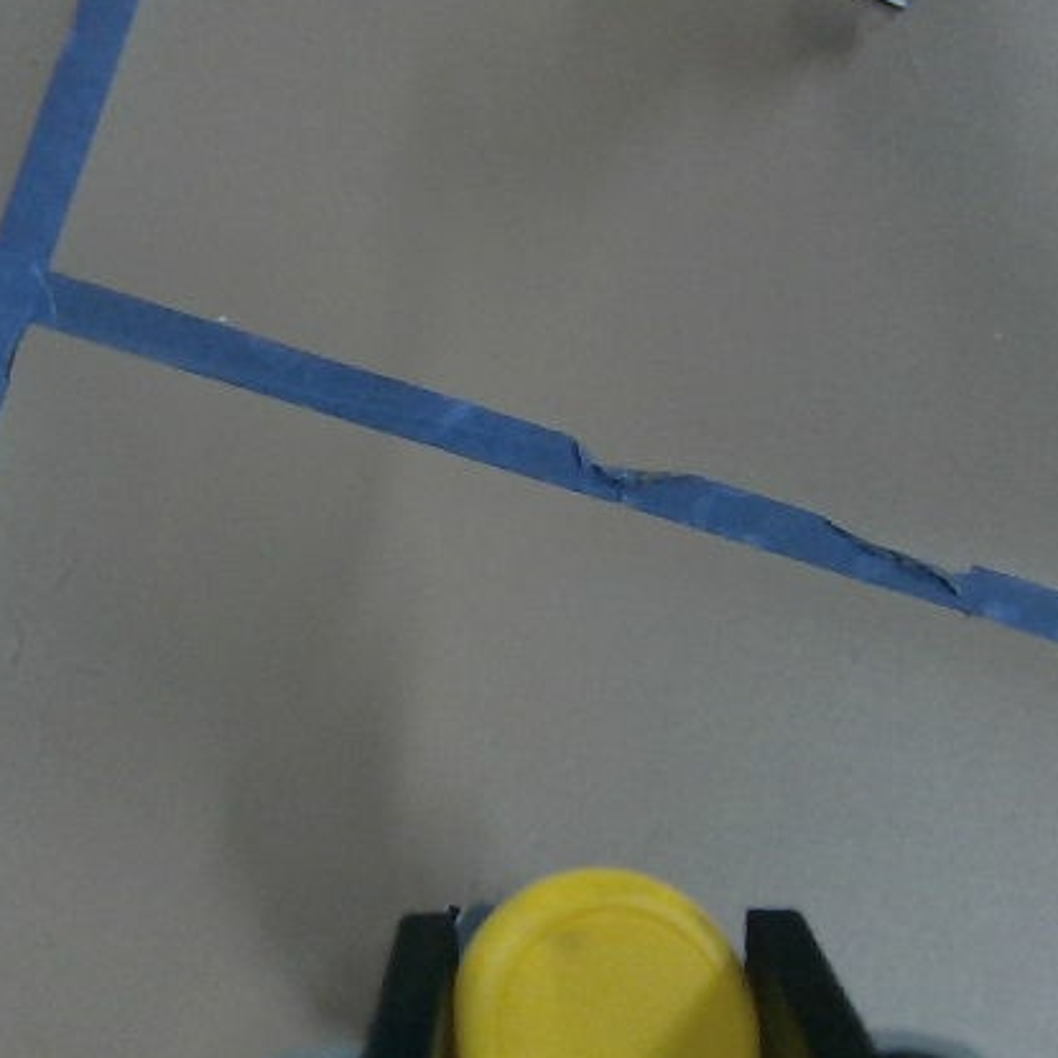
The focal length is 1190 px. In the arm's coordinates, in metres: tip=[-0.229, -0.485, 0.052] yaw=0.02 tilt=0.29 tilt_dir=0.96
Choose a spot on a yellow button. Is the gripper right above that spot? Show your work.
Yellow button: pixel (602, 1010)
Where the gripper would land: (597, 985)
Offset right in the picture ≈ -0.002 m
Offset up in the picture ≈ -0.001 m
Picture right, in the arm's axes = (cos(yaw), sin(yaw)) = (cos(0.02), sin(0.02)) = (1.000, 0.020)
Picture up, in the arm's axes = (-sin(yaw), cos(yaw)) = (-0.020, 1.000)
Move = offset right × picture right + offset up × picture up = -0.002 × (1.000, 0.020) + (-0.001) × (-0.020, 1.000) = (-0.002, -0.001) m
Goal = tip + move = (-0.229, -0.485) + (-0.002, -0.001) = (-0.231, -0.486) m
Distance to move = √((-0.002)² + (-0.001)²) = 0.002 m
Lined up (within 0.02 m)? 0.002 < 0.02, so yes
